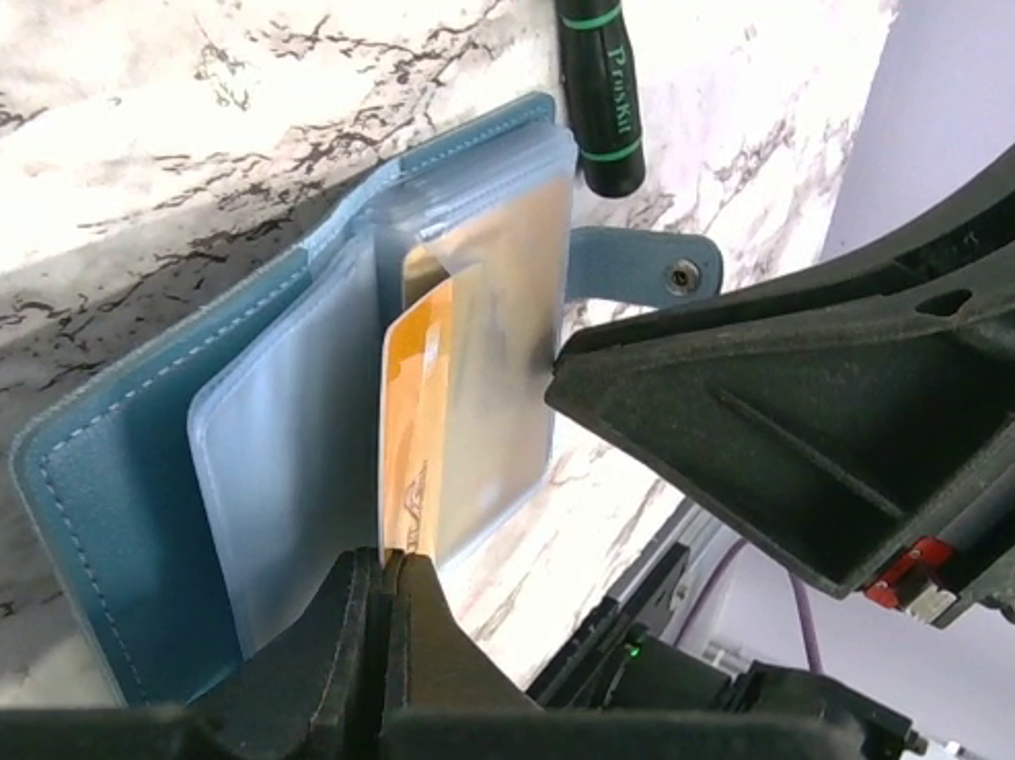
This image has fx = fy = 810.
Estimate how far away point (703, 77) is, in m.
0.271
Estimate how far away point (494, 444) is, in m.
0.193
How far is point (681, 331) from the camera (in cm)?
19.1
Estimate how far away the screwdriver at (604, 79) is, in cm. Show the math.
Actual size ≈ 1.7 cm
Endpoints: (563, 85), (634, 76)
Size in the image = sqrt((634 - 563)^2 + (85 - 76)^2) = 72 px
Depth = focal length * actual size / size in the image = 810 * 1.7 / 72 = 19.1 cm
